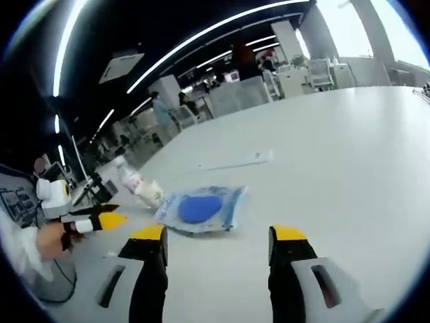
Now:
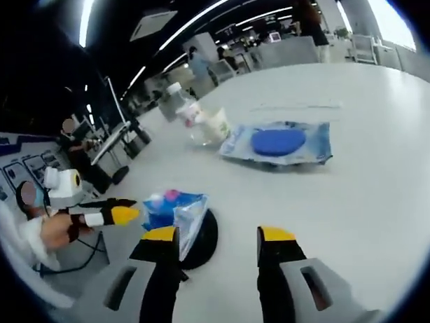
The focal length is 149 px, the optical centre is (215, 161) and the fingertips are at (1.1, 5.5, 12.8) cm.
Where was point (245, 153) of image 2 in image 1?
[173, 219]
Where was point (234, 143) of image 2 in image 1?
[166, 210]
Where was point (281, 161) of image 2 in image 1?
[196, 229]
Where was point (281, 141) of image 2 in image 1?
[199, 209]
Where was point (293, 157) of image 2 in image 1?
[206, 225]
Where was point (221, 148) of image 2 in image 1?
[156, 215]
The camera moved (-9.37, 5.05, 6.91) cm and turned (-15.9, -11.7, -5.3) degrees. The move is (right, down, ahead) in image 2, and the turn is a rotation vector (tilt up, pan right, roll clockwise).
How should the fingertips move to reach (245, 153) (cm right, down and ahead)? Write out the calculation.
Same point in image 1: (173, 219)
Lens distortion: too large to triangulate
Depth by eye: about 27.5 cm
Right of the camera: about 5.7 cm
Down from the camera: about -1.5 cm
Offset = (right, down, depth) - fingertips = (5.7, -1.5, 27.5) - (1.1, 5.5, 12.8) = (4.6, -7.0, 14.7) cm
If I closed now, would that point be between the fingertips? no
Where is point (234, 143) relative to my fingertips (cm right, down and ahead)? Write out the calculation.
Same point in image 1: (166, 210)
Lens distortion: too large to triangulate
Depth by eye: about 31.0 cm
Right of the camera: about 4.0 cm
Down from the camera: about -3.6 cm
Offset = (right, down, depth) - fingertips = (4.0, -3.6, 31.0) - (1.1, 5.5, 12.8) = (2.9, -9.1, 18.2) cm
If I closed now, would that point be between the fingertips? no
